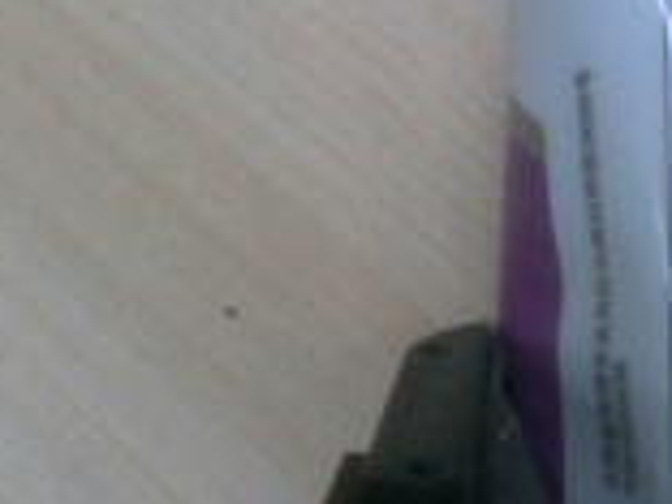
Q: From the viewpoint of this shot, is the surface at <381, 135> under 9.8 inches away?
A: Yes
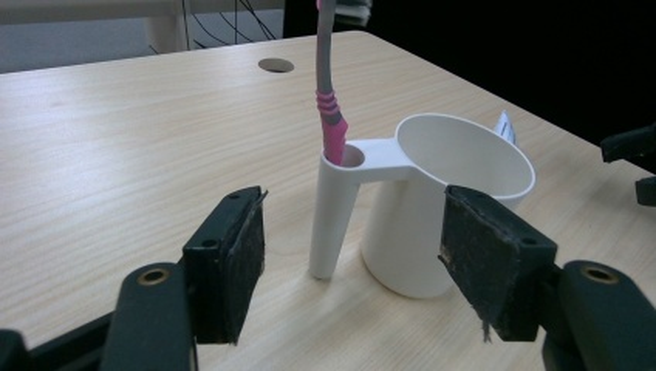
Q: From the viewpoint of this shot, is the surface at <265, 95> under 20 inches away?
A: Yes
